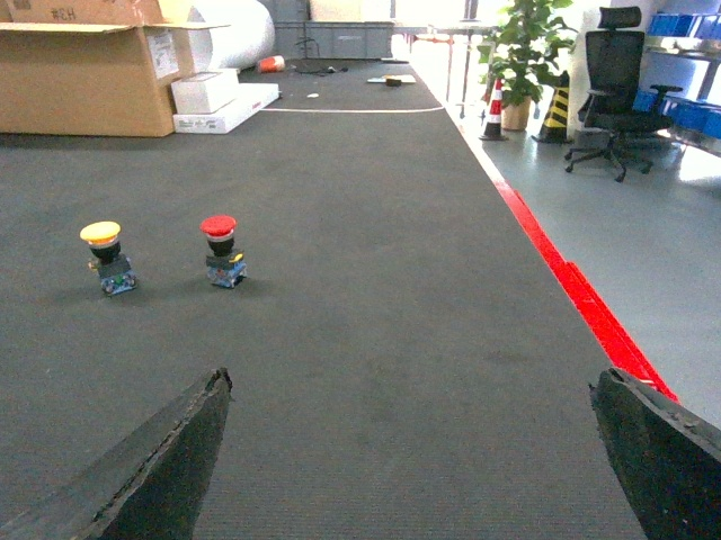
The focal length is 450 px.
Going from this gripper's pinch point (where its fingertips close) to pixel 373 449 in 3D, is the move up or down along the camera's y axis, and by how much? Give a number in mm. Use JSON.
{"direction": "down", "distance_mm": 107}

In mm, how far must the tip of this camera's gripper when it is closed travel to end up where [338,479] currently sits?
256

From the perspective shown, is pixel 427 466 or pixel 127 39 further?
pixel 127 39

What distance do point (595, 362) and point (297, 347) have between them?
11.32 inches

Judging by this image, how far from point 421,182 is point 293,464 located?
25.80 inches

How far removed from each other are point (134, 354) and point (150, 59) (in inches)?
35.64

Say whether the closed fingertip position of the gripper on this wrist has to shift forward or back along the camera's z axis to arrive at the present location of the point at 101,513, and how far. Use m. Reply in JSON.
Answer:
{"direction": "back", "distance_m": 0.040}

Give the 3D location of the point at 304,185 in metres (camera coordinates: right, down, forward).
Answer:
(-0.121, -0.181, 0.863)

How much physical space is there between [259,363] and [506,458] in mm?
230

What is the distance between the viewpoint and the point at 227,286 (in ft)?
1.758

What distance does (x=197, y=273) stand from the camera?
56.6cm

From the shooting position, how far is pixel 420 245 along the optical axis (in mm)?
649

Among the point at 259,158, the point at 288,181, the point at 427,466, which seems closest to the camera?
the point at 427,466

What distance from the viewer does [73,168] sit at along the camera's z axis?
3.066 ft

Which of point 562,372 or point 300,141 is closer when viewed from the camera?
point 562,372

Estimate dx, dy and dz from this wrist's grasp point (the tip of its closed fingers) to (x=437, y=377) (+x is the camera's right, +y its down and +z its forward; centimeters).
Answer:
(5.4, 6.7, 31.3)

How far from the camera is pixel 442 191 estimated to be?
0.840 metres

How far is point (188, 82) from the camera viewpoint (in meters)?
1.128

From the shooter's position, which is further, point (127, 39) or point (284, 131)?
point (284, 131)

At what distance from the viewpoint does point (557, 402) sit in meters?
0.389

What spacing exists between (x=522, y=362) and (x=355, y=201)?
1.484 ft

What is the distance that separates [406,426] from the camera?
364 millimetres

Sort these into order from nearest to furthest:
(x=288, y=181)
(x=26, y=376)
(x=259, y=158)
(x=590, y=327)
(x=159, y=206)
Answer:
(x=26, y=376) → (x=590, y=327) → (x=159, y=206) → (x=288, y=181) → (x=259, y=158)

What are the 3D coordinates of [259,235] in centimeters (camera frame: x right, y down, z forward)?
(-16.1, -6.5, 67.0)

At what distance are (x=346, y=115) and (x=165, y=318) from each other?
106.4cm

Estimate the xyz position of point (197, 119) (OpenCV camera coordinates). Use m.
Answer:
(-0.439, -0.414, 1.162)

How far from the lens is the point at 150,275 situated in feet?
1.843
